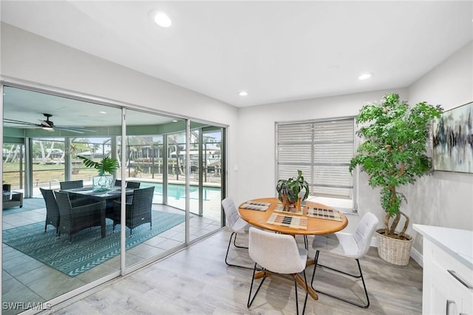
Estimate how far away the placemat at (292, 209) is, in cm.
253.9
